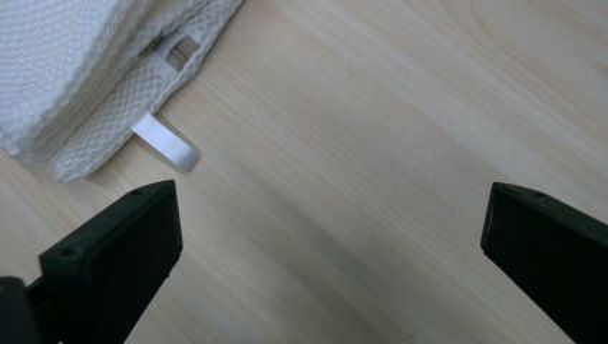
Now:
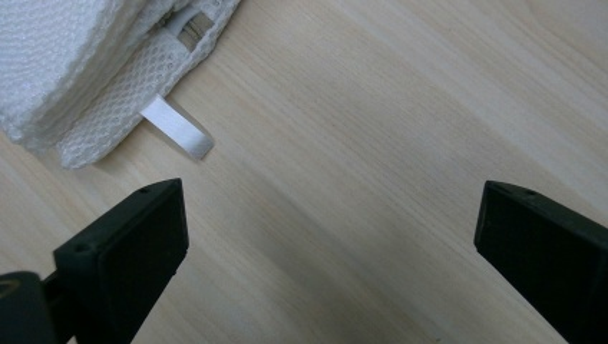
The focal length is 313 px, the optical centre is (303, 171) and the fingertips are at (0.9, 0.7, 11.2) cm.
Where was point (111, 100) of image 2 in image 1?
[103, 117]
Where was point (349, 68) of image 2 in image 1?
[324, 85]
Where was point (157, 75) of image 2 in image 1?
[146, 93]
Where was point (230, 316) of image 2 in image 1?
[216, 319]
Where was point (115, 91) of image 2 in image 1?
[107, 108]
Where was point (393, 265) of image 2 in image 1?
[369, 266]
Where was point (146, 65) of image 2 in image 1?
[137, 84]
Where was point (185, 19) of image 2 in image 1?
[173, 42]
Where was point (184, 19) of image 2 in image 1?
[172, 43]
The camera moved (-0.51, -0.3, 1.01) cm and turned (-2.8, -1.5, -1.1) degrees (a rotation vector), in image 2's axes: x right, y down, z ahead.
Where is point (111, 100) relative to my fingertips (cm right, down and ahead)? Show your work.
Match in image 1: (103, 117)
Lens distortion: small
Corrected for the turn = (103, 117) rotated by (2.8, 1.5, 1.1) degrees = (114, 98)
Disparity in x = 114 - 111 = 3 px, too small to triangulate
Depth ≈ 12.9 cm
Right of the camera = (x - centre x) * depth / focal length = (111 - 303) * 12.9 / 313 = -7.9 cm
Down from the camera = (y - centre y) * depth / focal length = (100 - 171) * 12.9 / 313 = -2.9 cm
From the fingertips = (right, down, depth) - fingertips = (-7.9, -2.9, 12.9) - (0.9, 0.7, 11.2) = (-8.8, -3.6, 1.7) cm
Would closing now pinch that exact spot? no
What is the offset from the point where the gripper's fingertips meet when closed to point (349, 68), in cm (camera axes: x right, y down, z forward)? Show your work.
Match in image 1: (324, 85)
Lens distortion: small
Corrected for the turn = (324, 85) rotated by (2.8, 1.5, 1.1) degrees = (334, 69)
Disparity in x = 334 - 349 = -15 px
Pixels from centre = 334 - 303 = 31 px
Depth = (focal length * move right - pixels from centre * move ahead) / disparity = (313 * (-0.51) - 31 * 1.01) / (-15) = (-159.63 - 31.31) / (-15) = -190.94 / (-15) = 12.7 cm
Right of the camera = (x - centre x) * depth / focal length = (349 - 303) * 12.7 / 313 = 1.9 cm
Down from the camera = (y - centre y) * depth / focal length = (68 - 171) * 12.7 / 313 = -4.2 cm
From the fingertips = (right, down, depth) - fingertips = (1.9, -4.2, 12.7) - (0.9, 0.7, 11.2) = (1.0, -4.9, 1.5) cm
Would closing now pinch that exact spot? no
